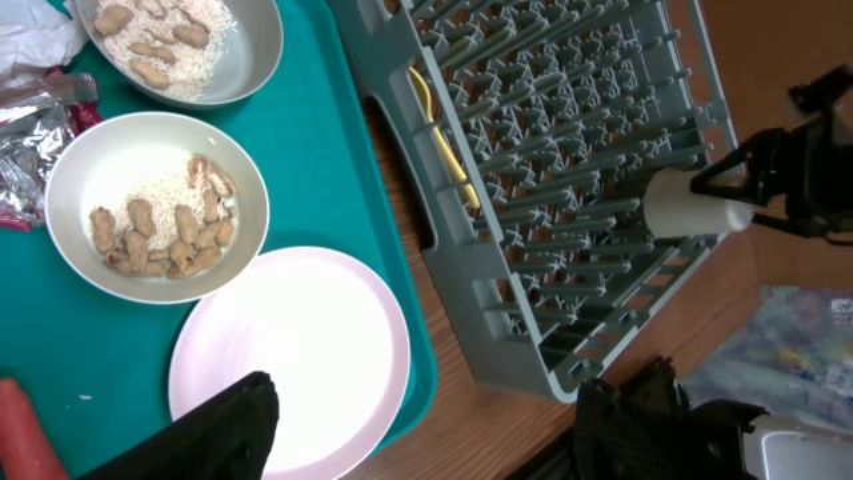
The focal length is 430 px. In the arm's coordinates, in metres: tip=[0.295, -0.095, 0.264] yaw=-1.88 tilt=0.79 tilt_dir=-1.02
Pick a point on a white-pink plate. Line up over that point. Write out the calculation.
White-pink plate: pixel (303, 322)
Spot straight below the gripper: (225, 318)
Error right in the image ≈ 0.059 m
Error up in the image ≈ -0.005 m
Image right, in the arm's axes = (cos(yaw), sin(yaw)) = (cos(-1.88), sin(-1.88)) = (-0.304, -0.953)
Image up, in the arm's axes = (-sin(yaw), cos(yaw)) = (0.953, -0.304)
Move = error right · image right + error up · image up = 0.059 · (-0.304, -0.953) + (-0.005) · (0.953, -0.304) = (-0.023, -0.055) m
Target = tip + move = (0.295, -0.095) + (-0.023, -0.055) = (0.272, -0.150) m
Distance to move = √((-0.023)² + (-0.055)²) = 0.060 m
Lined up to begin with (within 0.02 m)? 0.060 ≥ 0.02, so no
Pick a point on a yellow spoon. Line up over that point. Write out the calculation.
Yellow spoon: pixel (421, 87)
Spot straight below the gripper: (225, 318)
Error right in the image ≈ 0.128 m
Error up in the image ≈ 0.188 m
Image right, in the arm's axes = (cos(yaw), sin(yaw)) = (cos(-1.88), sin(-1.88)) = (-0.304, -0.953)
Image up, in the arm's axes = (-sin(yaw), cos(yaw)) = (0.953, -0.304)
Move = error right · image right + error up · image up = 0.128 · (-0.304, -0.953) + 0.188 · (0.953, -0.304) = (0.140, -0.179) m
Target = tip + move = (0.295, -0.095) + (0.140, -0.179) = (0.435, -0.274) m
Distance to move = √(0.140² + (-0.179)²) = 0.227 m
Lined up to begin with (within 0.02 m)? 0.227 ≥ 0.02, so no
